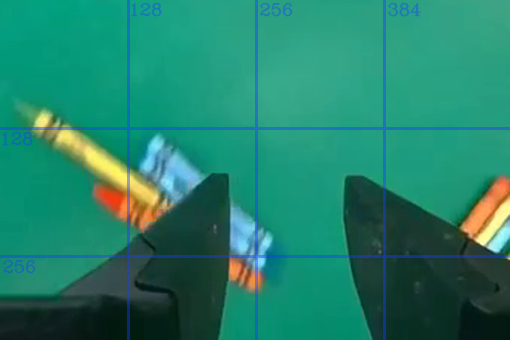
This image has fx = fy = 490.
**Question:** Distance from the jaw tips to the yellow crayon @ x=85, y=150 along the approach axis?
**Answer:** Something like 4.2 in.

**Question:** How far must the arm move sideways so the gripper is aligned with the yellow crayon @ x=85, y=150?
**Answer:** Close to 3.3 in left.

